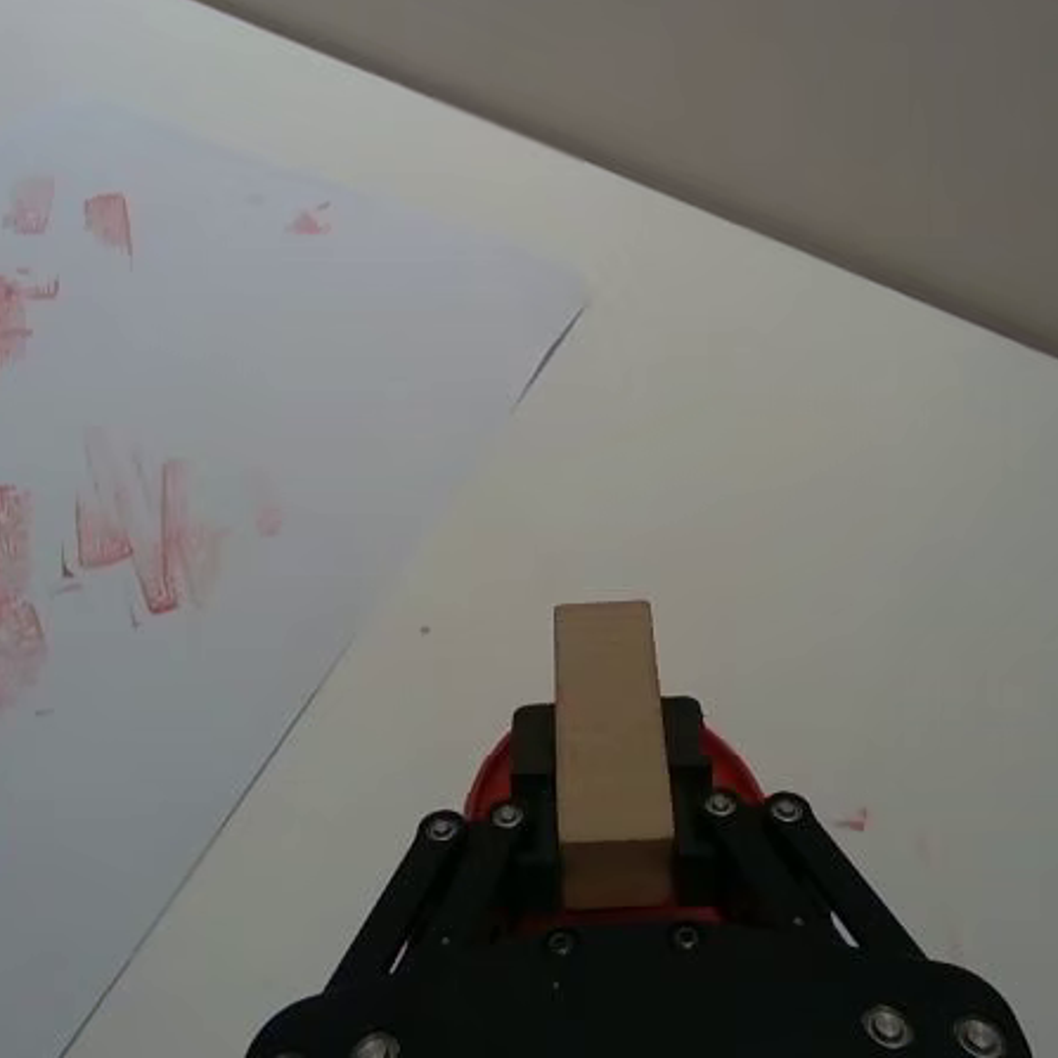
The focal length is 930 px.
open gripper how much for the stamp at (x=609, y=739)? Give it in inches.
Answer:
0.7
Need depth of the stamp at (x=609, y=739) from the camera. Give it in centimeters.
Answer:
15.1
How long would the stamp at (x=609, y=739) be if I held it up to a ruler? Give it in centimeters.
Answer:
4.9
